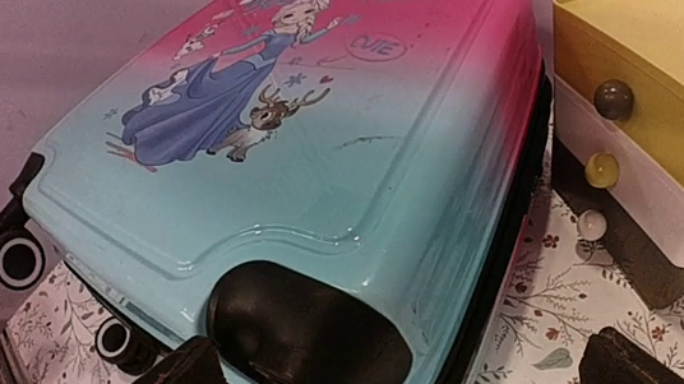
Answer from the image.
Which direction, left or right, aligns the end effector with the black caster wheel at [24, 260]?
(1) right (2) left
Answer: 2
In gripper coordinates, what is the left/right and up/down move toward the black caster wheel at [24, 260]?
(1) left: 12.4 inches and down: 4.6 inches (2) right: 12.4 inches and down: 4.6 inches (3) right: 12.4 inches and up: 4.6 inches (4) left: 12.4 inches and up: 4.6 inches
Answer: 1
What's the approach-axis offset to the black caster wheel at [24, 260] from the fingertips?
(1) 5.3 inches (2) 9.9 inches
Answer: 1
